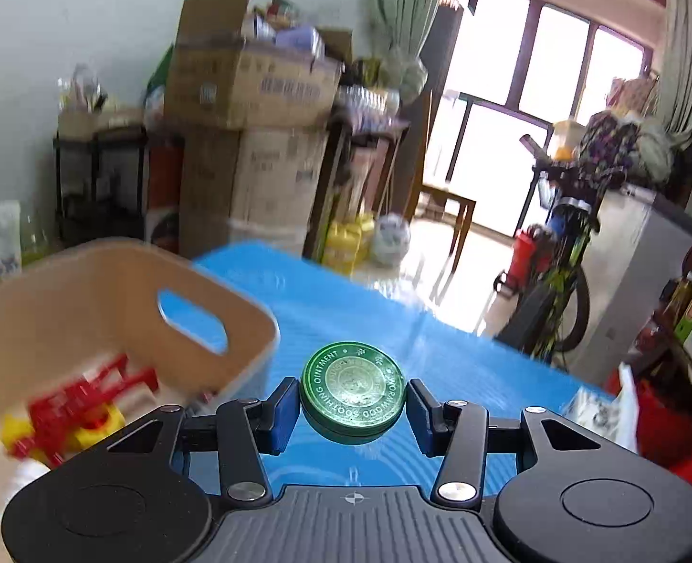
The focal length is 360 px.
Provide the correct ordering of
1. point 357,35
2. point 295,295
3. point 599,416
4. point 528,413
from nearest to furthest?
point 528,413 → point 599,416 → point 295,295 → point 357,35

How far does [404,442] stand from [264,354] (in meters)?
0.180

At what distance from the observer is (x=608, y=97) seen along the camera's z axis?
1.732 metres

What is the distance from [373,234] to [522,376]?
1.417 metres

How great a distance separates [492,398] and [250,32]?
3.000 ft

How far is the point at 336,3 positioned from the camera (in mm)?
1524

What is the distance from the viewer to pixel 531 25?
2144 millimetres

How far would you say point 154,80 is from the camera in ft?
3.503

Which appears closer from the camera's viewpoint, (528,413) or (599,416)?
(528,413)

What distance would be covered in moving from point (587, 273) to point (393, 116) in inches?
47.63

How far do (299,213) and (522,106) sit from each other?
242.2 centimetres

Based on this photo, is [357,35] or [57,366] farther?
[357,35]

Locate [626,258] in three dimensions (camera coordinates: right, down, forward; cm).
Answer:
(106.0, -11.0, 104.4)

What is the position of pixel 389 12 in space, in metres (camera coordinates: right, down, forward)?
(0.226, -1.492, 1.552)

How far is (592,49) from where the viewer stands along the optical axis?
1985 millimetres

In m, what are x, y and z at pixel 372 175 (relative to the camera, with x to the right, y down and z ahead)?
(0.130, -0.541, 1.762)

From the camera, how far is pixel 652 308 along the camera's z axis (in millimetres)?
970

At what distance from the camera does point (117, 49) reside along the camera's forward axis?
2.898 feet

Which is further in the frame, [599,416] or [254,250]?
[254,250]

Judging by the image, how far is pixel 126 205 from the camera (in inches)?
39.00

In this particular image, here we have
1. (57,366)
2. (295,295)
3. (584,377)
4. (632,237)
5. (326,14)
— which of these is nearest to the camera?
(57,366)

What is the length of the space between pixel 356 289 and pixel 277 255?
147mm

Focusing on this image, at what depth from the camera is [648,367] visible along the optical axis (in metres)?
0.813
